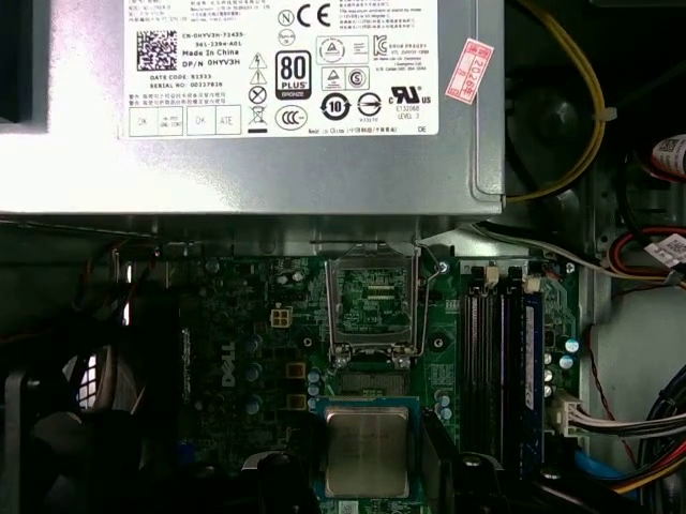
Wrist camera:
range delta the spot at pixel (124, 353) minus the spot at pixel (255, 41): 71 mm
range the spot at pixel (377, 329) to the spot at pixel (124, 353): 131 mm
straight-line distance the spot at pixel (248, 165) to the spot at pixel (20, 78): 62 mm
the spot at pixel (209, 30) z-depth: 104 mm
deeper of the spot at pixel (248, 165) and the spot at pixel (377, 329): the spot at pixel (377, 329)
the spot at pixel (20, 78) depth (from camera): 105 mm
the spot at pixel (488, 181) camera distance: 103 mm
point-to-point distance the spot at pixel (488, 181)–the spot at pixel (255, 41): 67 mm
